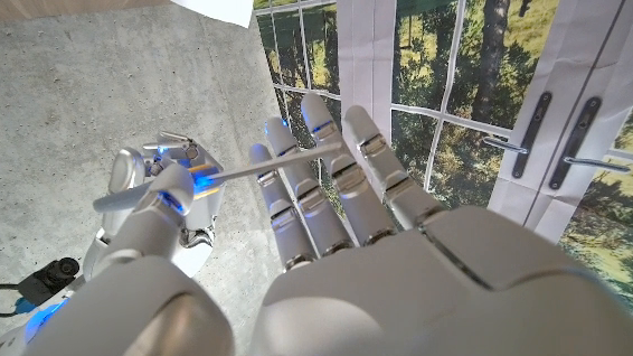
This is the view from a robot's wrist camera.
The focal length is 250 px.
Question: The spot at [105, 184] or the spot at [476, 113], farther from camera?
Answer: the spot at [105, 184]

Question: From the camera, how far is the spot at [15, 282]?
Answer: 59.2 cm

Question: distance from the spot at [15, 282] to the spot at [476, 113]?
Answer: 109.0 cm

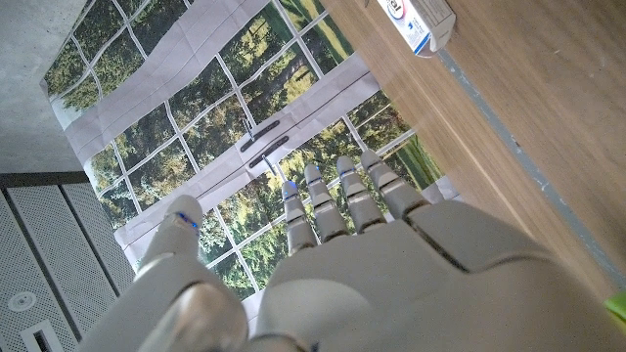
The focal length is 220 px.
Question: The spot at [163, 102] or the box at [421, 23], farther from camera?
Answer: the spot at [163, 102]

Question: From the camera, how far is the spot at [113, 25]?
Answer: 68.3 cm

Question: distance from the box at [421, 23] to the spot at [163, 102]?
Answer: 68.2 cm

